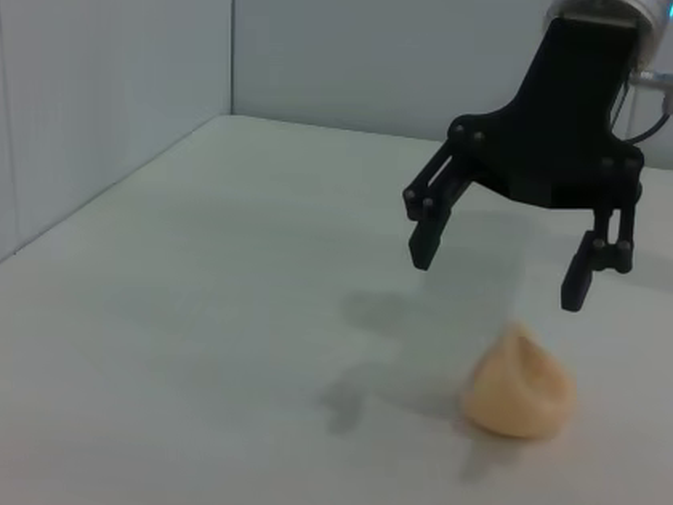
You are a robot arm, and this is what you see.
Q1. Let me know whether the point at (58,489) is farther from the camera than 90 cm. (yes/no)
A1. no

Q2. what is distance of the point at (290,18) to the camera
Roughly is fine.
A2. roughly 91 cm

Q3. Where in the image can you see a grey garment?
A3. This photo doesn't show any grey garment.

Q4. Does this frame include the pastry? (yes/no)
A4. yes

